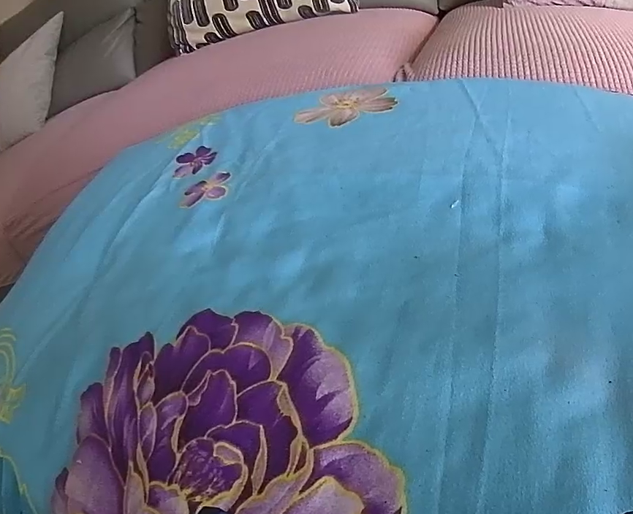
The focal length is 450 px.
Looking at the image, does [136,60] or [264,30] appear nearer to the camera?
[264,30]

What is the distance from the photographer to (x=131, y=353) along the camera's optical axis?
0.747 feet

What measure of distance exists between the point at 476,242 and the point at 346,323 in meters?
0.079

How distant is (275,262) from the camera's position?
24.9 centimetres

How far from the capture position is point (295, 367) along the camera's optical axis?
188mm

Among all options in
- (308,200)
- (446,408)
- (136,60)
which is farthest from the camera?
(136,60)

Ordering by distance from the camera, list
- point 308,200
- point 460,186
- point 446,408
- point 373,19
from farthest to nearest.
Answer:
point 373,19, point 308,200, point 460,186, point 446,408

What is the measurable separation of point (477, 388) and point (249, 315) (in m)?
0.117

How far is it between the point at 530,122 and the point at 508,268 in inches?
6.40

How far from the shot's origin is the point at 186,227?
1.006ft

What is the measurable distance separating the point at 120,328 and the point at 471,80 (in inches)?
13.59

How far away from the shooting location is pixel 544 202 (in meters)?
0.230

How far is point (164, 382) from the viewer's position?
8.04 inches

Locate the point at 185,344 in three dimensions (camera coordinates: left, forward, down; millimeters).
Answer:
(68, 220, 41)

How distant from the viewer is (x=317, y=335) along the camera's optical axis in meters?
0.198

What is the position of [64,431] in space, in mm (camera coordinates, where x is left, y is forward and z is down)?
(142, 204, 80)

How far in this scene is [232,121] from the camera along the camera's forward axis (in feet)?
1.404

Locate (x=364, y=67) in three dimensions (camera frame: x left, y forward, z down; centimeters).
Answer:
(-4.6, 52.5, -23.9)

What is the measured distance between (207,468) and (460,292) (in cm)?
13.4

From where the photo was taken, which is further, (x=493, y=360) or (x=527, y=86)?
(x=527, y=86)

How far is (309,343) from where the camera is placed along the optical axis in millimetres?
196

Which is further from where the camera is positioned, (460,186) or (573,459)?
(460,186)

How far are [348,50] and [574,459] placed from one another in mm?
576
